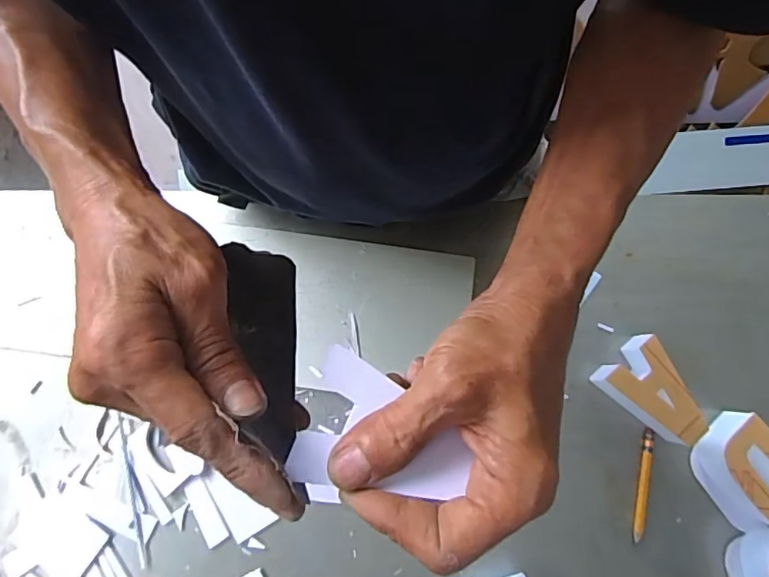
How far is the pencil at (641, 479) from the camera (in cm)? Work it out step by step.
Opposite edges: (650, 429), (635, 544)
Real size parallel to the image plane ≈ 10.0 cm
Size in pixels = √((650 − 635)² + (544 − 429)²) = 116 px
Focal length ≈ 520 px
Distance = focal length × real size ÷ size in pixels = 520 × 10.0 ÷ 116 = 44.8 cm
